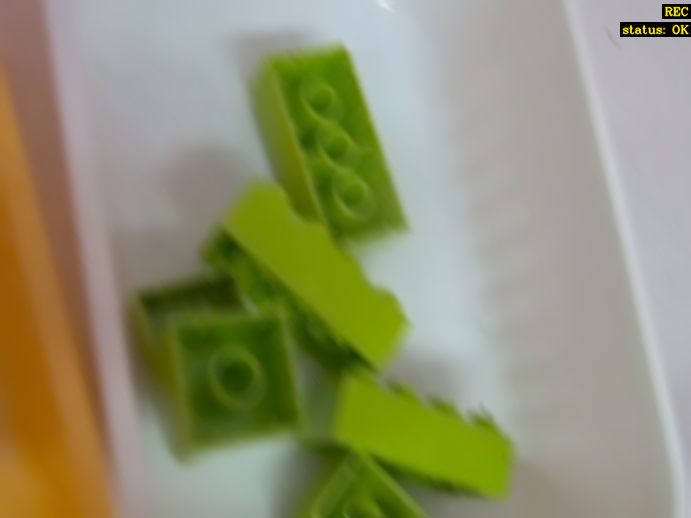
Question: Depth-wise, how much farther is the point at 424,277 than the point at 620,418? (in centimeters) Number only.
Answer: 4.0

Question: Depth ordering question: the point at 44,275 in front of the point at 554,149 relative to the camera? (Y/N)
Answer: Y

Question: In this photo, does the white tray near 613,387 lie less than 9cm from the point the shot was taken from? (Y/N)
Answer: N

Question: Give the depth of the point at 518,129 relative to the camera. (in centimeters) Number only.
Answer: 24.4

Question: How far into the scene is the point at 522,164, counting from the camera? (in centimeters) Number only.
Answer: 24.3

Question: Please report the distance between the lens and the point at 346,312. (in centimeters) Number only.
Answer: 19.6

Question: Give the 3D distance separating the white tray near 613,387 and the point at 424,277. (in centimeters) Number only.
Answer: 7.6

